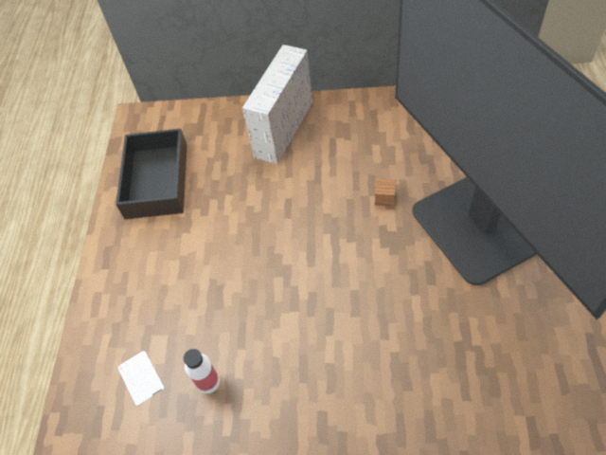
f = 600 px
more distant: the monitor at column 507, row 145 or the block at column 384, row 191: the block
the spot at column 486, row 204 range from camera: 3.7 feet
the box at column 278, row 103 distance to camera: 4.1 feet
